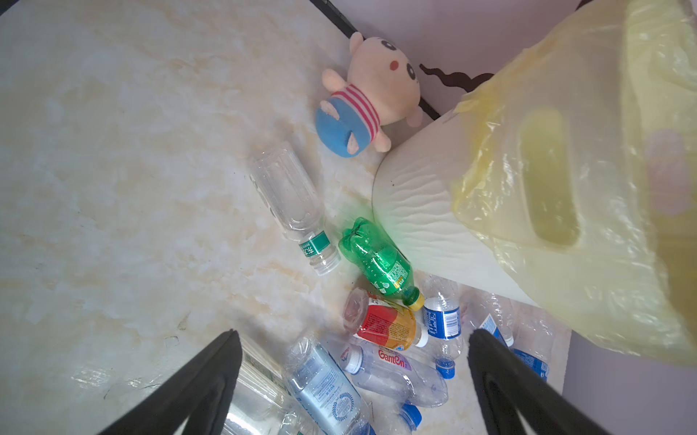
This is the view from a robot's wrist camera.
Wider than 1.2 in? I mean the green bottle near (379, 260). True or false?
true

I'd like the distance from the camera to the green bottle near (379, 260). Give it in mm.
about 336 mm

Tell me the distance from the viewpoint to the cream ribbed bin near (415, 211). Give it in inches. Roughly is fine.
about 12 in

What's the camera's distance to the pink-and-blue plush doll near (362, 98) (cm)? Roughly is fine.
about 33 cm

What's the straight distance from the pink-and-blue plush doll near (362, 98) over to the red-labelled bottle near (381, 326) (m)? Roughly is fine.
about 0.29 m

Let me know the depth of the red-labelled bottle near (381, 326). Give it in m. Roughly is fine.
about 0.33 m

